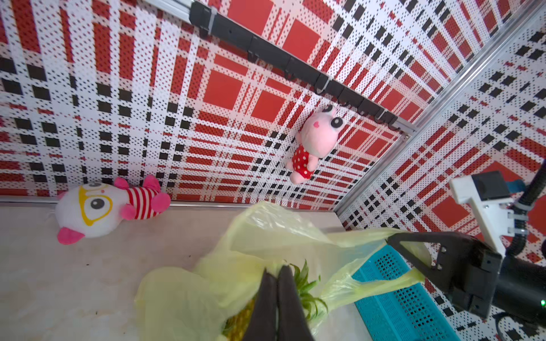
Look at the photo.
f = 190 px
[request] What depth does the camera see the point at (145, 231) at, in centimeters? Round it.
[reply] about 47 cm
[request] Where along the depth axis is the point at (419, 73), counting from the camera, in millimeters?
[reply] about 549 mm
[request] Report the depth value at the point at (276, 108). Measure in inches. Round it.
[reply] about 19 in
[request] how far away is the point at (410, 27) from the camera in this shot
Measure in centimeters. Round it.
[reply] about 45 cm
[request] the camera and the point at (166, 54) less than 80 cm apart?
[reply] yes
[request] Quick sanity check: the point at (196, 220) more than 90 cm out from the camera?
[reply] no
